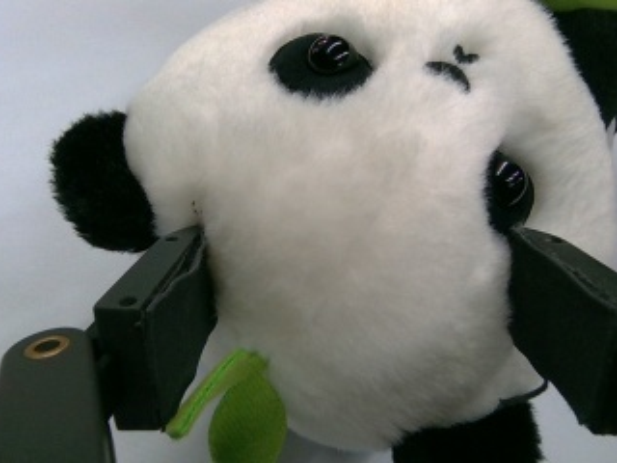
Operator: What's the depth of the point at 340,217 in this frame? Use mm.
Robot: Depth: 73 mm.
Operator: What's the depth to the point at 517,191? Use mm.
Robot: 85 mm, roughly.
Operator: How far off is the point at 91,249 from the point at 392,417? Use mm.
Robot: Just about 125 mm.
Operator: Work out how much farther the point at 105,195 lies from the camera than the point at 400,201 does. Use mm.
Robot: That's about 21 mm.
